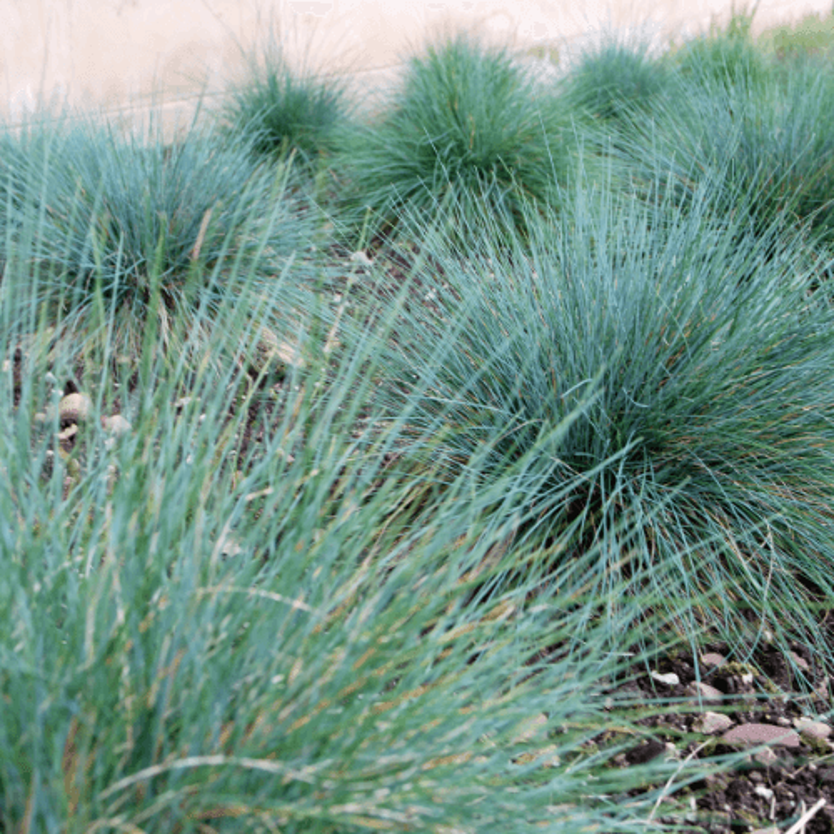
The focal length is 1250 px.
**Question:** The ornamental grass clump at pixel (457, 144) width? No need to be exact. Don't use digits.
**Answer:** twenty-nine centimetres

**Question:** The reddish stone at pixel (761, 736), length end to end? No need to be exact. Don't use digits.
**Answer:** six centimetres

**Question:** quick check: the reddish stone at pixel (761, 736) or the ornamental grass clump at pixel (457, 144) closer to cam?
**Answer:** the reddish stone

